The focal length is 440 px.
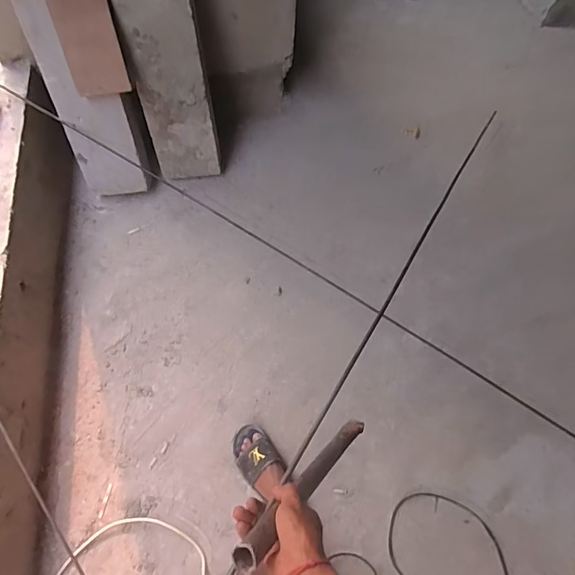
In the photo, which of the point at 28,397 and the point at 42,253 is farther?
the point at 42,253

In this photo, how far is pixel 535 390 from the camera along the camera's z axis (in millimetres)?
1305

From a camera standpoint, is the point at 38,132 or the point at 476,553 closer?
the point at 476,553

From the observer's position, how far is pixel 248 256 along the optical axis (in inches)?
55.54

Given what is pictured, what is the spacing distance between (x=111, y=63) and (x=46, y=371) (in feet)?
2.817

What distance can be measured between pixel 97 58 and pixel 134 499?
1.162 metres

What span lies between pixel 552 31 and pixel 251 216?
1.344 m

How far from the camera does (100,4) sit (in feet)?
3.469

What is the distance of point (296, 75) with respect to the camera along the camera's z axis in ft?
5.704

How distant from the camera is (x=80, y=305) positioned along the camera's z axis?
4.347 ft

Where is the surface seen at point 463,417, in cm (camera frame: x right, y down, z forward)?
(49.5, 37.3, 128.0)

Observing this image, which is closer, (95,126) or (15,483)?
(15,483)

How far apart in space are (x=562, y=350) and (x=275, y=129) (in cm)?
115.6

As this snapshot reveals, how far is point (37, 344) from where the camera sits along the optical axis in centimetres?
116.9

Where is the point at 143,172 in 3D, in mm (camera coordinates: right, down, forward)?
(-462, -363, 1394)

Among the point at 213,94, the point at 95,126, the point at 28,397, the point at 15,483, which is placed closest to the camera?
the point at 15,483

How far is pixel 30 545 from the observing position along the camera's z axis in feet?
3.423

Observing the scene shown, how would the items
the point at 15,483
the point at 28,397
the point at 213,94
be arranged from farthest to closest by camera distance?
the point at 213,94
the point at 28,397
the point at 15,483

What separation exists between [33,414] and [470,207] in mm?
1402

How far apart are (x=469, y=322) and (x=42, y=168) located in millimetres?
1357

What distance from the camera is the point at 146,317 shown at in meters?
1.327

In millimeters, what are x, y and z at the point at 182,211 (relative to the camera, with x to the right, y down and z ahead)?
(-349, -249, 1449)

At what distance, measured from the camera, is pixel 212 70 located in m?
1.385
